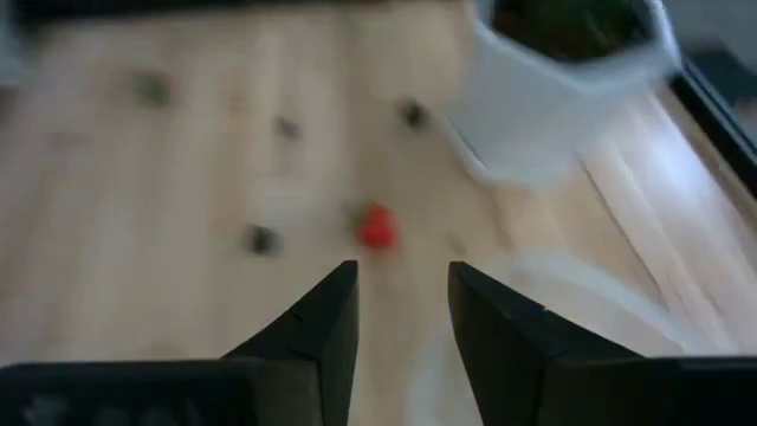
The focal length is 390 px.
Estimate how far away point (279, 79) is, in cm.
42.0
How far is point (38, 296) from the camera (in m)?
0.30
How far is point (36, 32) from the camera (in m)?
0.46
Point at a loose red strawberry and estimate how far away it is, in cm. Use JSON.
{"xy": [377, 225], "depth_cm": 30.1}
